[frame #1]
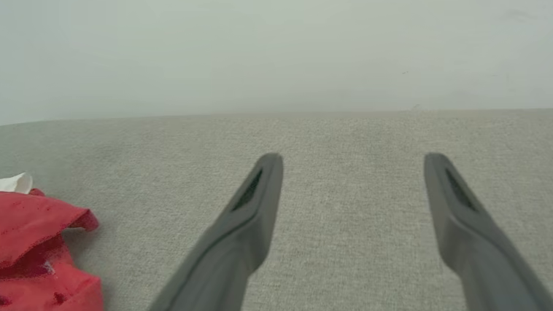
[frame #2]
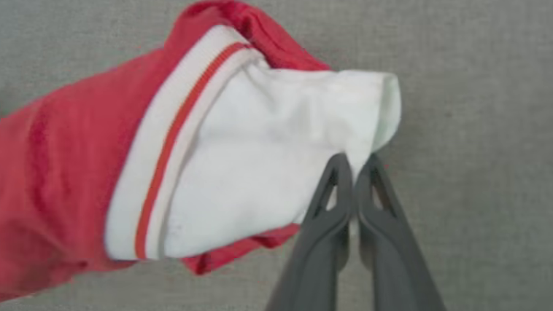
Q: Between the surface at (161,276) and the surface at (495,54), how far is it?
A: 8.1 inches
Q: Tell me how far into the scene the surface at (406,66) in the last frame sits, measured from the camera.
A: 6.7 inches
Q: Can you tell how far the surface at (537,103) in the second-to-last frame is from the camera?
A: 20.4 inches
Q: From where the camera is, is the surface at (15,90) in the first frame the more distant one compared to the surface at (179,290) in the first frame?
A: Yes
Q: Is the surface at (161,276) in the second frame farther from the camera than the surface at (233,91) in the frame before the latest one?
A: No
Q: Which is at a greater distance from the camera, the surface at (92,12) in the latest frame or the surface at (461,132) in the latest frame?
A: The surface at (92,12) in the latest frame
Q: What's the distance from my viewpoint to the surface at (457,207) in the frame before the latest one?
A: 3.0 inches
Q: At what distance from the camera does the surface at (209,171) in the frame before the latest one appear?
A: 15.0 inches
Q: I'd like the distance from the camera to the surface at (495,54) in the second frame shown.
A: 6.2 inches
